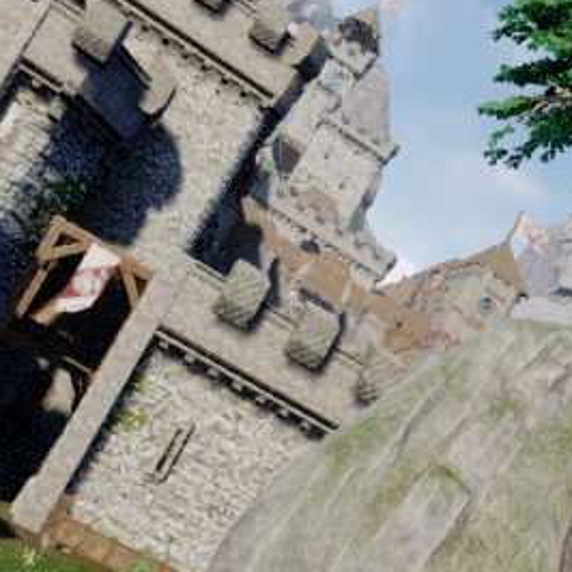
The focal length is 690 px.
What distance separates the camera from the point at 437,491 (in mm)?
4301

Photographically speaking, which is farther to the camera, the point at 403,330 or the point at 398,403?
the point at 403,330

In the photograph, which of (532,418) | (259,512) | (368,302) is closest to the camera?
(259,512)

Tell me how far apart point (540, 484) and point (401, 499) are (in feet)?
3.63

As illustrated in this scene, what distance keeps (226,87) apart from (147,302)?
41.6 ft

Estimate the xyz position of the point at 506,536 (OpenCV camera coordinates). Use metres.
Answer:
(1.42, 1.63, 4.30)

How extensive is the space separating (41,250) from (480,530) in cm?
2235

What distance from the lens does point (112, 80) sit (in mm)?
27260

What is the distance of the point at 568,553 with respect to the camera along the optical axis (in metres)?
4.31

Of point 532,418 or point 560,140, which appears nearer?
point 532,418

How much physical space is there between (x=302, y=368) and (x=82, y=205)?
12.2 meters

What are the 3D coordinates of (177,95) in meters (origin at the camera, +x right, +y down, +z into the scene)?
(-4.84, -8.19, 31.56)

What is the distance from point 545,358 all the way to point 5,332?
21.4m

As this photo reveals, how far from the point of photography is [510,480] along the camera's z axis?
475cm

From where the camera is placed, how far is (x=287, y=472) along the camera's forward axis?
444 cm

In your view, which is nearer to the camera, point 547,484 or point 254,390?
point 547,484

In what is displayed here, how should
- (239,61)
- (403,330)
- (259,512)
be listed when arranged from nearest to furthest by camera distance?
(259,512)
(239,61)
(403,330)

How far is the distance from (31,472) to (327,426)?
12.0 m

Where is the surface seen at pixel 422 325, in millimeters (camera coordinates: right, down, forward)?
(14604, 4666, 74149)

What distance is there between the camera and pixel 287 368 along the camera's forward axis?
24.9m

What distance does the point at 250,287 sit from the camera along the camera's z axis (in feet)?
79.9

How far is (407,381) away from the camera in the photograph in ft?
17.7

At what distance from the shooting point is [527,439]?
16.9ft
